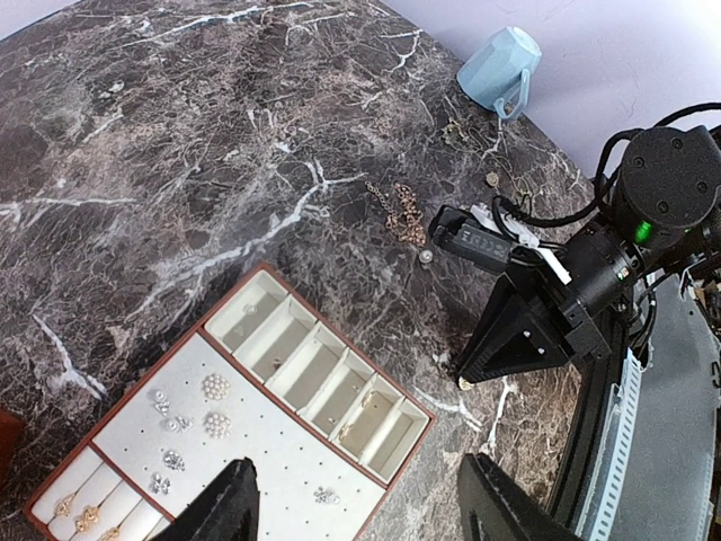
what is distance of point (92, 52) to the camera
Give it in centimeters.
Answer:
Approximately 27.3 cm.
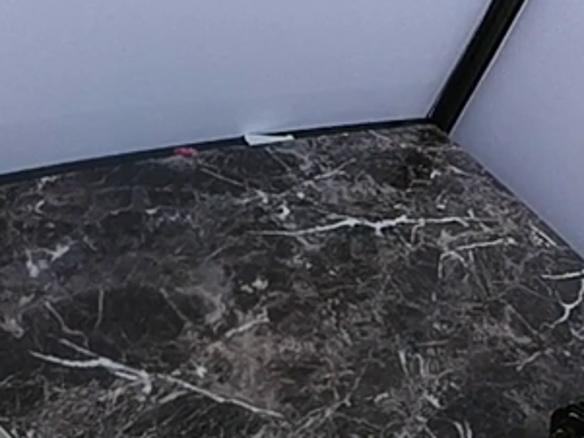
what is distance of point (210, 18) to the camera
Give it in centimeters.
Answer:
Approximately 59.0 cm.
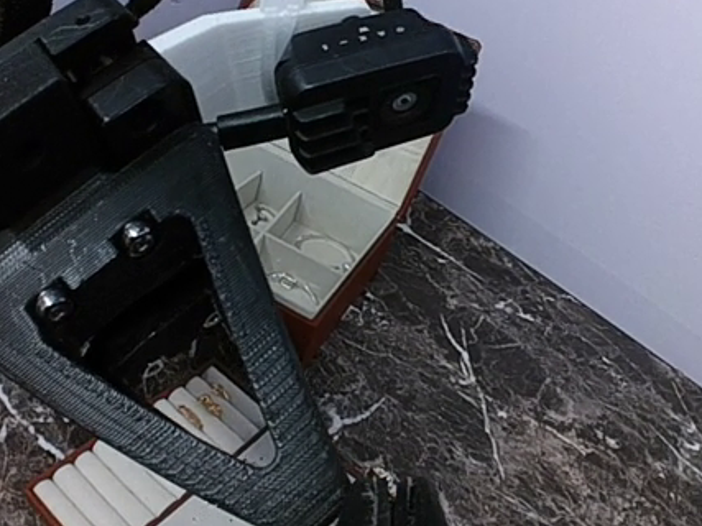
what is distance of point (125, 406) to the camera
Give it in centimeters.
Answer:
Approximately 9.6 cm.
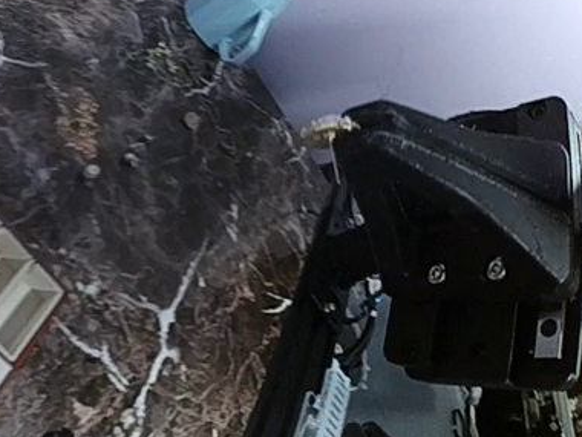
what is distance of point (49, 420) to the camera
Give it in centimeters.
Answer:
Approximately 25.1 cm.
